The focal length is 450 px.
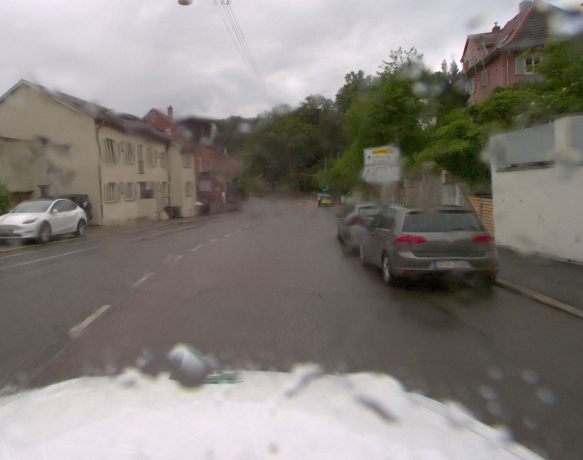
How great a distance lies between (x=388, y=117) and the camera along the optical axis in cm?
3712

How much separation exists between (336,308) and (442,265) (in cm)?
228

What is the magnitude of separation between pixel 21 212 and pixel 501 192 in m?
15.0

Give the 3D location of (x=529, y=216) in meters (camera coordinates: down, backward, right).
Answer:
(-0.36, -11.91, 5.34)

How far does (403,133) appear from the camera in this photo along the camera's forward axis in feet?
117

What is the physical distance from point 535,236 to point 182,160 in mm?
32664

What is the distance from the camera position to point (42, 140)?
25590 millimetres

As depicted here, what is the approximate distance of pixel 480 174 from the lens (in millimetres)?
18445

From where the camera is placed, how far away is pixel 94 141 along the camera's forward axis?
2536cm

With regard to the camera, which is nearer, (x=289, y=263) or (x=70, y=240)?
(x=289, y=263)

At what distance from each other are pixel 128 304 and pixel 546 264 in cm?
802

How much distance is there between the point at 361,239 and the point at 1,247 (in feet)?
35.2

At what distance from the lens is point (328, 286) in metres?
8.20

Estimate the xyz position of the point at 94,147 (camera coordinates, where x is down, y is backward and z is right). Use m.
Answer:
(-4.96, -25.38, -12.14)

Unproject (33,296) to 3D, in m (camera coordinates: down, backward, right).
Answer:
(1.07, -6.46, -4.07)

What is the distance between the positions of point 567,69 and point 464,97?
27.1 metres

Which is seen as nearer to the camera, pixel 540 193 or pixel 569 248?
pixel 569 248

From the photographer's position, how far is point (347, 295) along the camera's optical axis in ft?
24.4

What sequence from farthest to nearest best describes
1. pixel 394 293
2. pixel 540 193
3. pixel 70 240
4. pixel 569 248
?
pixel 70 240 → pixel 540 193 → pixel 569 248 → pixel 394 293

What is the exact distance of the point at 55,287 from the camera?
7.19 metres

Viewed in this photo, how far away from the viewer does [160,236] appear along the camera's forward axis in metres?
17.5

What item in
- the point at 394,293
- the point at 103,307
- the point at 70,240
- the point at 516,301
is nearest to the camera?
the point at 103,307

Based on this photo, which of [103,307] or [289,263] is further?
[289,263]
